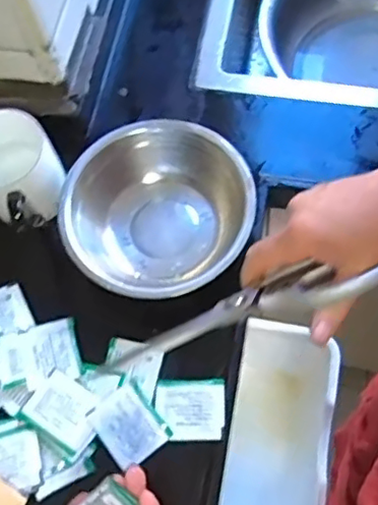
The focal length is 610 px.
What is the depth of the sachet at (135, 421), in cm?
51.7
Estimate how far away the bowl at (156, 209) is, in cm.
56.4
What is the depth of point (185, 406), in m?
0.52
